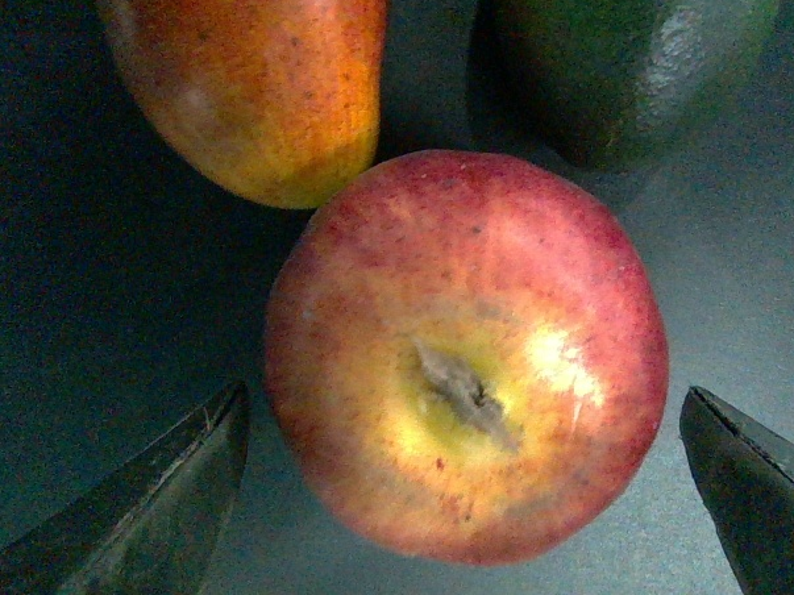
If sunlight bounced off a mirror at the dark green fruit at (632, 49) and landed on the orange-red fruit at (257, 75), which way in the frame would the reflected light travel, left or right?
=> left
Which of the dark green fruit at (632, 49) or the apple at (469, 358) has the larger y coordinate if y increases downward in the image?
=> the apple
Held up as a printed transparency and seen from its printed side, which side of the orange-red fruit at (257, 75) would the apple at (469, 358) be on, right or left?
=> right
